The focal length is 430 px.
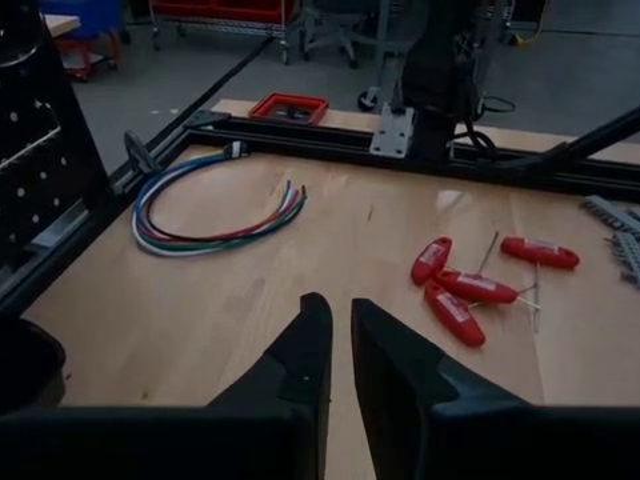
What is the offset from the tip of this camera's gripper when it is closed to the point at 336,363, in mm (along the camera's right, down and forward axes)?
(9, 86, 260)

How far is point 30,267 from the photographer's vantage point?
1.376 feet

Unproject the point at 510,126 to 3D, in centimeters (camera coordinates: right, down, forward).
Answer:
(102.3, -61.5, 237.0)

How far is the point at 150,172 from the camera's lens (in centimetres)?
56.9

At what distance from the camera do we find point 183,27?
12.002ft

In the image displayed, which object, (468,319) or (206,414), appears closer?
(206,414)

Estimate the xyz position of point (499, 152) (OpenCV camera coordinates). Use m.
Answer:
(0.250, -0.122, 0.613)

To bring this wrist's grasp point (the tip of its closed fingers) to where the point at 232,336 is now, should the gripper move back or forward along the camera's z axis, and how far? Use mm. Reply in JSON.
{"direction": "forward", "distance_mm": 277}

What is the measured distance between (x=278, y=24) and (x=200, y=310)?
3291mm

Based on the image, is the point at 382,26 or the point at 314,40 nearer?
the point at 382,26

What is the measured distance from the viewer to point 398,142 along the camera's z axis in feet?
2.073

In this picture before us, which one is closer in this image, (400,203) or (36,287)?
(36,287)

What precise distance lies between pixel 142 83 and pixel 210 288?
294.1 centimetres

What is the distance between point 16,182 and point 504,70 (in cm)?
327.8

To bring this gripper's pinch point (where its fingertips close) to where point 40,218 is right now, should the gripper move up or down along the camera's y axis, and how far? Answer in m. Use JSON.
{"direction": "up", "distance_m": 0.043}

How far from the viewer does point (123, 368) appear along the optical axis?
14.06 inches

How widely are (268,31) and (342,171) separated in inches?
122.37

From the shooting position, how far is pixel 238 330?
1.293 feet

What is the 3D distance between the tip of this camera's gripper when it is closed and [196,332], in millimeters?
311

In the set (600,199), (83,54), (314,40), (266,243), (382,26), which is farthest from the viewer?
(314,40)

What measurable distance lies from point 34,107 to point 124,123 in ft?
7.445

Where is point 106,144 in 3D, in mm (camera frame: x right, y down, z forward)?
(-1141, -508, 2241)

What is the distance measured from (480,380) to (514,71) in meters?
3.444

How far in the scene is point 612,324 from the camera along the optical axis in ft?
1.345

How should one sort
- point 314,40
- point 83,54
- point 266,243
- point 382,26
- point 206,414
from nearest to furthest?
1. point 206,414
2. point 266,243
3. point 382,26
4. point 83,54
5. point 314,40

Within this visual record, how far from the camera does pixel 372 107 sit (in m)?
2.587

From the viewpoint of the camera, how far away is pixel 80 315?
0.400 meters
